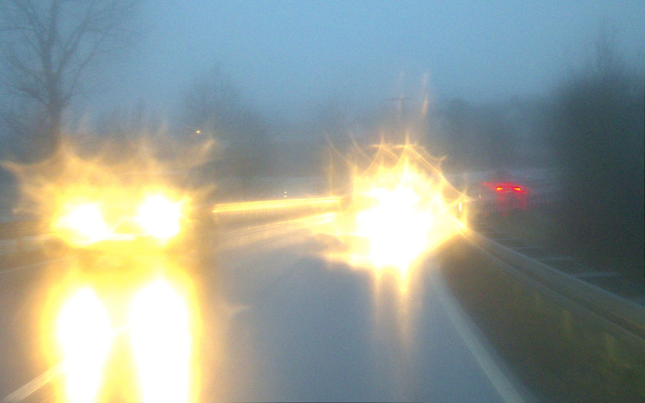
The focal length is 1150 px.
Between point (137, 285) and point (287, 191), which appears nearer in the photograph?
point (137, 285)

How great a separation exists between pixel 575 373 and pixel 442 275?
31.1 feet

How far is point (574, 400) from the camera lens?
8.35 meters

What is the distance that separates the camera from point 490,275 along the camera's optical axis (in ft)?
64.6

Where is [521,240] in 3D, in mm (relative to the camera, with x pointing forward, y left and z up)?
(15499, -2712, -574)

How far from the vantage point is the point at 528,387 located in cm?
857

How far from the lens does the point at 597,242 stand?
28.9 metres

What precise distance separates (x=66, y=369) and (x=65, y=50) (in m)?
59.1

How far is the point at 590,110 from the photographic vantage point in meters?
38.4

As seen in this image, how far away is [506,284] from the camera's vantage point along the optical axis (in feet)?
57.4

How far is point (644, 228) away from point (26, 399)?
24295 millimetres

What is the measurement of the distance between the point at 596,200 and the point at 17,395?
23.7 m

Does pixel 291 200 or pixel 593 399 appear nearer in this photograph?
pixel 593 399

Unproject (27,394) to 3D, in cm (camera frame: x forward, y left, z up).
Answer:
(802, 204, -136)

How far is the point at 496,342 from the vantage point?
36.9 ft

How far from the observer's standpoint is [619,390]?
8.65 m

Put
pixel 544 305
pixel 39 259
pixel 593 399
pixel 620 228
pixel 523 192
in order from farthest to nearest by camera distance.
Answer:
1. pixel 523 192
2. pixel 620 228
3. pixel 39 259
4. pixel 544 305
5. pixel 593 399

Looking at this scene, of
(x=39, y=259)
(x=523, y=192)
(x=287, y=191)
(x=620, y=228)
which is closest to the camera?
(x=39, y=259)

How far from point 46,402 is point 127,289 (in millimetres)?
11420

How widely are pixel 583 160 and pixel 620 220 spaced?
9.01 meters

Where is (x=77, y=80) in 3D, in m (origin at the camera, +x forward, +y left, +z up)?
(64.69, 13.64, 6.53)

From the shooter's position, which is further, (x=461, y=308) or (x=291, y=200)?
(x=291, y=200)

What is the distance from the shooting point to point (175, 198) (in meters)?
19.6
